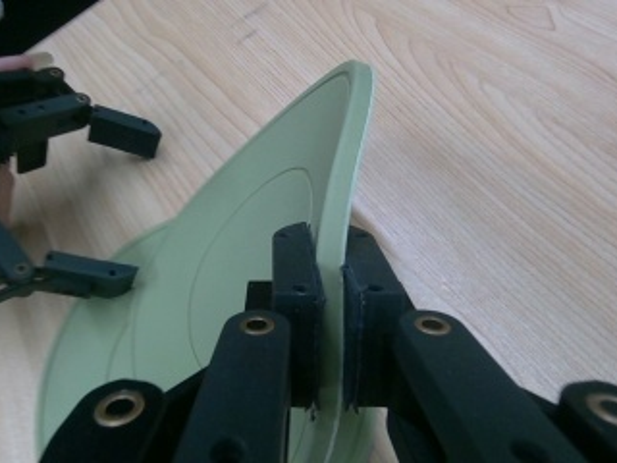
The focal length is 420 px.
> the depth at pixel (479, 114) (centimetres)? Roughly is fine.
The depth is 22 cm.
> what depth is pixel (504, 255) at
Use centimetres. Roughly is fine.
About 18 cm from the camera.
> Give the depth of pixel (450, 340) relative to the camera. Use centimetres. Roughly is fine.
7 cm or so.
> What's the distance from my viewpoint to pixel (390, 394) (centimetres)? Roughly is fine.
The camera is 8 cm from pixel (390, 394).
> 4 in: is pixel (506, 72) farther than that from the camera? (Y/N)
Y.
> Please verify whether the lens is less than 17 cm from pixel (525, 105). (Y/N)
N.
